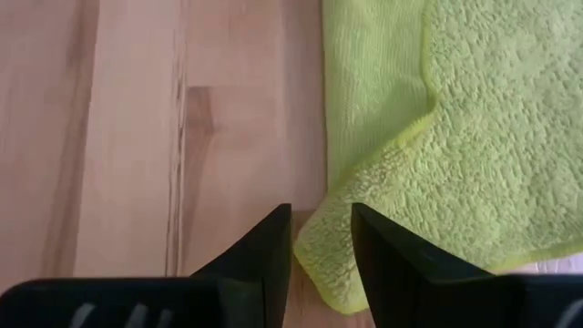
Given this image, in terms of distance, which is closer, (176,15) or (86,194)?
(86,194)

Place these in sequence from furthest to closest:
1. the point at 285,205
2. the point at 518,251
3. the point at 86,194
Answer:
the point at 518,251 → the point at 86,194 → the point at 285,205

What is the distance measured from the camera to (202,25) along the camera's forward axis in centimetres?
15.6

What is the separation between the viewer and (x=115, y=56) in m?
0.147

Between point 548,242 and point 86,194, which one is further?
point 548,242

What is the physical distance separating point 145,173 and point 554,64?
0.242 metres

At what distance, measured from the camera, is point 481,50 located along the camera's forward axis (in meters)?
0.175

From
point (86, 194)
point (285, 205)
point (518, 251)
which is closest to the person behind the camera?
point (285, 205)

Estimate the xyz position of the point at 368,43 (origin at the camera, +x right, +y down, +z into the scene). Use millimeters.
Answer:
(43, -69, 166)

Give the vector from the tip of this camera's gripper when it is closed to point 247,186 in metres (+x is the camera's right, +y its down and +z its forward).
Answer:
(-0.032, -0.008, 0.033)

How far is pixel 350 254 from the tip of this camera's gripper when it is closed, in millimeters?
27

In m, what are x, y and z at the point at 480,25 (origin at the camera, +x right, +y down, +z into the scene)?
(0.115, -0.085, 0.179)

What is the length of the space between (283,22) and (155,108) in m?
0.082

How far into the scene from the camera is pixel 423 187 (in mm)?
153

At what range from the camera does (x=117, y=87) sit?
0.144m

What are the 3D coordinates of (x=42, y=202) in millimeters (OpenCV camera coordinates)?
(-111, 17, 130)

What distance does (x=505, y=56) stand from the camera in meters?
0.176

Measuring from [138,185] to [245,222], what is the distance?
5.2 cm

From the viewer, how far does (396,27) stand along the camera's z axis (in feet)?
0.560

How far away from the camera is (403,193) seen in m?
0.151

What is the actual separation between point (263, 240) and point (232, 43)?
0.119m

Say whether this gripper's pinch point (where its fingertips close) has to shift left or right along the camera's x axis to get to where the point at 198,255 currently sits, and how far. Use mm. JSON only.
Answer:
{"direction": "left", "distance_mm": 53}

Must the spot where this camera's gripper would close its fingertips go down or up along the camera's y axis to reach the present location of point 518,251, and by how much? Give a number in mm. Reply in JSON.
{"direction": "down", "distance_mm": 26}

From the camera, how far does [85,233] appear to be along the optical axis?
13.0 centimetres

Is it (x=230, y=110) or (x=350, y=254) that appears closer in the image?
(x=350, y=254)

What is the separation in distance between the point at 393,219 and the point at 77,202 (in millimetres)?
148

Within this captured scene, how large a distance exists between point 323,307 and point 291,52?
129 mm
